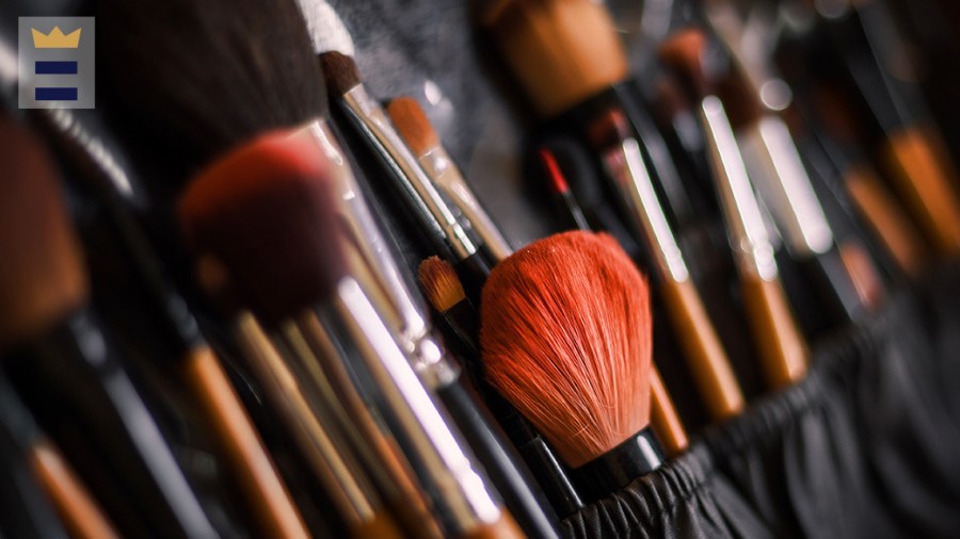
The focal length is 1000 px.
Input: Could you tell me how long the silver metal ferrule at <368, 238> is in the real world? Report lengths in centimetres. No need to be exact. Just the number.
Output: 5
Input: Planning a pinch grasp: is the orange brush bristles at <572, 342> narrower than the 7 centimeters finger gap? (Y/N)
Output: Y.
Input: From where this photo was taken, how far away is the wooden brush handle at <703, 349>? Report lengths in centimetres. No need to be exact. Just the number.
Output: 24
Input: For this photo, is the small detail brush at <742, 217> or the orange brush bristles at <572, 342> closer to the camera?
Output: orange brush bristles
